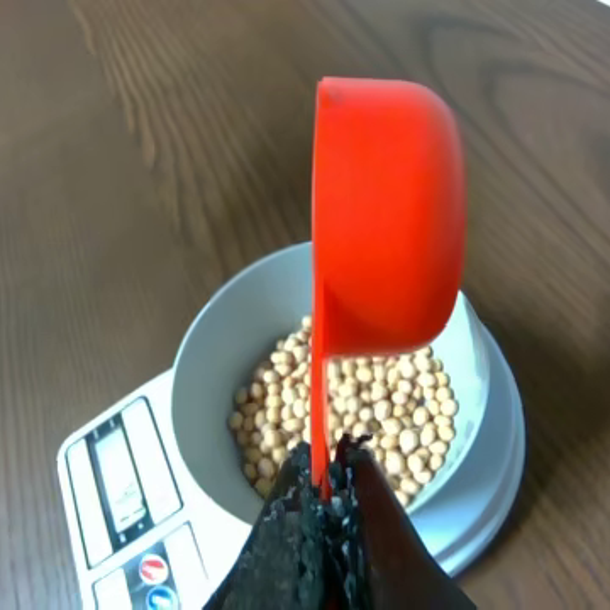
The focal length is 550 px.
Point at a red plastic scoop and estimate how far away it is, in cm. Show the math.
Location: (388, 171)
Opposite edges: (315, 286), (459, 287)
Size in pixels = sqrt((459 - 315)^2 + (287 - 286)^2) = 144 px
Physical size ≈ 3.0 cm
Distance = focal length * physical size / size in pixels = 550 * 3.0 / 144 = 11.5 cm
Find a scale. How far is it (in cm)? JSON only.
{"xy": [158, 541], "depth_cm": 25.1}
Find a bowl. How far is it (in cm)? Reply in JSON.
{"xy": [260, 304], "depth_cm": 24.5}
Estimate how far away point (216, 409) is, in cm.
23.4
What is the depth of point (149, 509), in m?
0.260
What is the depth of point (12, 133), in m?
0.527
